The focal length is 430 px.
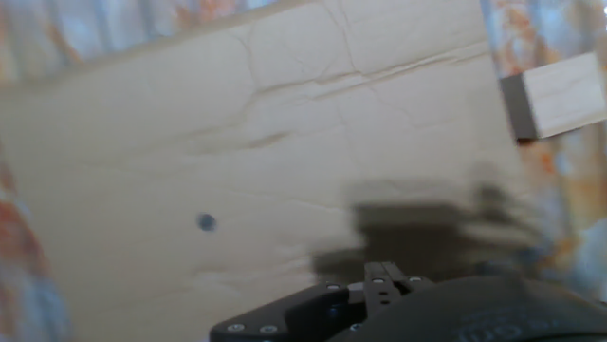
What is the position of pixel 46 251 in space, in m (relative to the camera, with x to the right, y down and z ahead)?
(-0.268, 0.080, 0.439)

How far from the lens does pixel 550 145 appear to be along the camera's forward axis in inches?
16.35

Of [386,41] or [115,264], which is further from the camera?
[115,264]

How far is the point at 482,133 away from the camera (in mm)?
409

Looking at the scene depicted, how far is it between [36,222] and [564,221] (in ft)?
1.723

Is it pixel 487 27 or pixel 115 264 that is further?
pixel 115 264

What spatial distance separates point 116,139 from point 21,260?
6.50 inches

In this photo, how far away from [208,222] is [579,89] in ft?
1.151

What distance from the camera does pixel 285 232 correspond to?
0.425 metres

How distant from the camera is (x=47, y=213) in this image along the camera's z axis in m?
0.433

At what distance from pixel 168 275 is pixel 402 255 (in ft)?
0.771

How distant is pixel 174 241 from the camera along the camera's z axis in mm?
430

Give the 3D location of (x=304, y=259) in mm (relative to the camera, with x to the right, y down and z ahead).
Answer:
(-5, 86, 426)

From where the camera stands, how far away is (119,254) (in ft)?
1.424

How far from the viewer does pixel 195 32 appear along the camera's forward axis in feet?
1.344

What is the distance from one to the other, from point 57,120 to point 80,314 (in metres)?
0.200

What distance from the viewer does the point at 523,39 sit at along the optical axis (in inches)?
16.06

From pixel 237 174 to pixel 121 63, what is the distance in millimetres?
152

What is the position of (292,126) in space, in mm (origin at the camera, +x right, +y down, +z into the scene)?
(-17, -45, 415)

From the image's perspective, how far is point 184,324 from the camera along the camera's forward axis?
43.8 cm
